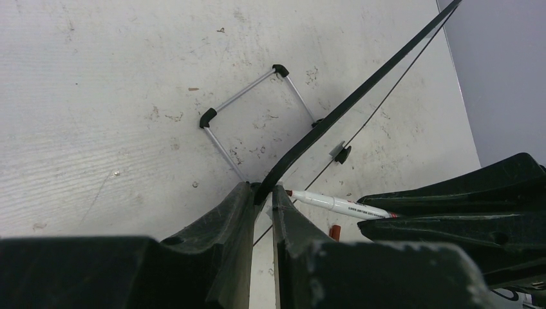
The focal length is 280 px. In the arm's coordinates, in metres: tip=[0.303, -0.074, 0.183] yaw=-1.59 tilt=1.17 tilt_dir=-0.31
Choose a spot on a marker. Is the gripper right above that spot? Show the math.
Marker: pixel (338, 205)
Going straight down, the gripper lands at: (175, 200)
Offset right in the picture ≈ 0.062 m
Offset up in the picture ≈ -0.007 m
Picture right, in the arm's axes = (cos(yaw), sin(yaw)) = (cos(-1.59), sin(-1.59)) = (-0.019, -1.000)
Picture up, in the arm's axes = (-sin(yaw), cos(yaw)) = (1.000, -0.019)
Move = offset right * picture right + offset up * picture up = 0.062 * (-0.019, -1.000) + (-0.007) * (1.000, -0.019) = (-0.008, -0.062) m
New position = tip + move = (0.303, -0.074) + (-0.008, -0.062) = (0.295, -0.136) m
Distance to move = sqrt((-0.008)^2 + (-0.062)^2) = 0.063 m
Lined up (within 0.02 m)? 0.063 >= 0.02, so no
